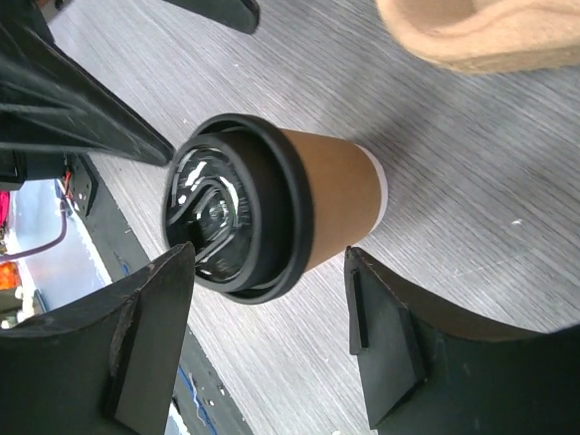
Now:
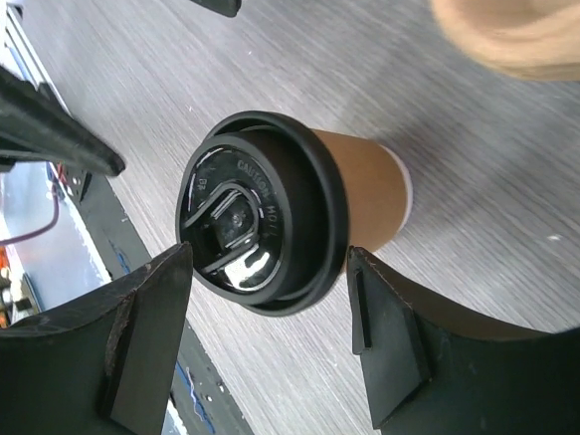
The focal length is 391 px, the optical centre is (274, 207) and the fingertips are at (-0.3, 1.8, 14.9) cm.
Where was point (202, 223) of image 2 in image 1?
[186, 219]
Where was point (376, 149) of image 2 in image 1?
[351, 148]
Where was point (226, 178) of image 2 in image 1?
[204, 175]
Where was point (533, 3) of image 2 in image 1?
[475, 5]
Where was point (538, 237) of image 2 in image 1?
[503, 222]
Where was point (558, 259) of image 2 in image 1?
[521, 242]
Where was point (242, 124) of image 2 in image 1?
[219, 127]
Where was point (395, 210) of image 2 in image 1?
[369, 203]
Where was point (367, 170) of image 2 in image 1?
[337, 165]
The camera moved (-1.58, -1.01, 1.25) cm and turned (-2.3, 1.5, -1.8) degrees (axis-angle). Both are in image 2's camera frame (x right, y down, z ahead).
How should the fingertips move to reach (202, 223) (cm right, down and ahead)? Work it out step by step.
In image 1: (186, 219)
Lens distortion: small
Without the rotation = (186, 219) rotated by (2.3, -1.5, 1.8) degrees = (175, 200)
Shift in x = 175 - 202 = -27 px
Pixels from centre = 175 - 274 = -99 px
Depth = (focal length × move right - pixels from centre × move ahead) / shift = (391 × (-1.58) - (-99) × 1.25) / (-27) = (-617.78 - (-123.75)) / (-27) = -494.03 / (-27) = 18.3 cm
Right of the camera = (x - centre x) × depth / focal length = (202 - 274) × 18.3 / 391 = -3.4 cm
Down from the camera = (y - centre y) × depth / focal length = (223 - 207) × 18.3 / 391 = 0.7 cm
From the fingertips = (right, down, depth) - fingertips = (-3.4, 0.7, 18.3) - (-0.3, 1.8, 14.9) = (-3.1, -1.1, 3.4) cm
Between the fingers? no
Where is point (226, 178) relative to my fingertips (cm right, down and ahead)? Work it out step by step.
In image 1: (204, 175)
Lens distortion: small
Without the rotation = (204, 175) rotated by (2.3, -1.5, 1.8) degrees = (194, 157)
Shift in x = 194 - 226 = -32 px
Pixels from centre = 194 - 274 = -80 px
Depth = (focal length × move right - pixels from centre × move ahead) / shift = (391 × (-1.58) - (-80) × 1.25) / (-32) = (-617.78 - (-100)) / (-32) = -517.78 / (-32) = 16.2 cm
Right of the camera = (x - centre x) × depth / focal length = (226 - 274) × 16.2 / 391 = -2.0 cm
Down from the camera = (y - centre y) × depth / focal length = (178 - 207) × 16.2 / 391 = -1.2 cm
From the fingertips = (right, down, depth) - fingertips = (-2.0, -1.2, 16.2) - (-0.3, 1.8, 14.9) = (-1.7, -3.0, 1.3) cm
Between the fingers? no
